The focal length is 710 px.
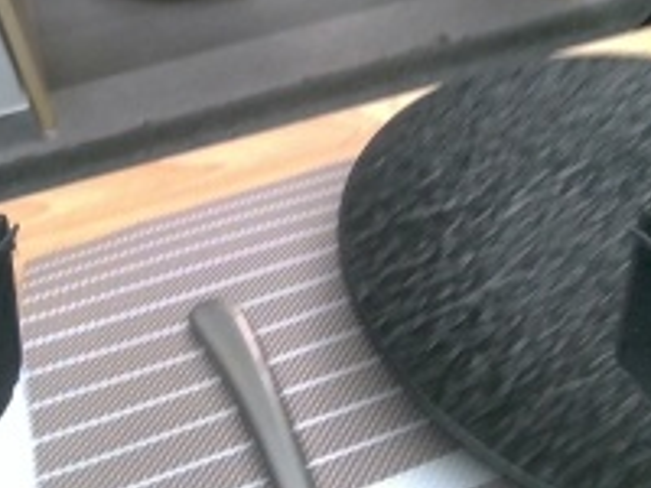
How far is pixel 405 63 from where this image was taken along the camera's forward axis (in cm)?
143.5

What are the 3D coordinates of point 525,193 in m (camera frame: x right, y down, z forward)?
(0.073, -0.019, 0.271)

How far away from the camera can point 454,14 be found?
155.9 cm

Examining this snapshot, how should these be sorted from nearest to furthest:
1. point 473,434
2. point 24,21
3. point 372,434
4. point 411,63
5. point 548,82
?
point 473,434
point 372,434
point 548,82
point 24,21
point 411,63

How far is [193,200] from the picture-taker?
12.33 inches

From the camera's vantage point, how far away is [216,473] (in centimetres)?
20.8

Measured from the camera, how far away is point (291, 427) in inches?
8.53

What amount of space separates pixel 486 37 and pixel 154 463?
1.429 meters

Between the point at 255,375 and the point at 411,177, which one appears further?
the point at 411,177

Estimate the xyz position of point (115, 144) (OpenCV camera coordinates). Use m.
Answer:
(-0.392, -0.185, 1.277)

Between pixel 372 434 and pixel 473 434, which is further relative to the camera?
pixel 372 434

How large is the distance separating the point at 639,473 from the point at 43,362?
181 mm

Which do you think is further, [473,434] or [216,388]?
[216,388]

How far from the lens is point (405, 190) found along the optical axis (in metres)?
0.262

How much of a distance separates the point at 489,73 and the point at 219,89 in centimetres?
115.2

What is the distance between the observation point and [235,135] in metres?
1.286

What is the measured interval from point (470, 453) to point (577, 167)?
124 millimetres

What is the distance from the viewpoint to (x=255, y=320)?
246mm

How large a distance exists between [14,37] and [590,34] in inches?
44.49

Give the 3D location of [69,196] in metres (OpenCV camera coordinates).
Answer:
(-0.121, -0.022, 0.322)

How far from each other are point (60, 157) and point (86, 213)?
1025 mm

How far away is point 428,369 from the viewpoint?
0.208m

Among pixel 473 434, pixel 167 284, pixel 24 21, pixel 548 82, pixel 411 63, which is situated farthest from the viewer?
pixel 411 63
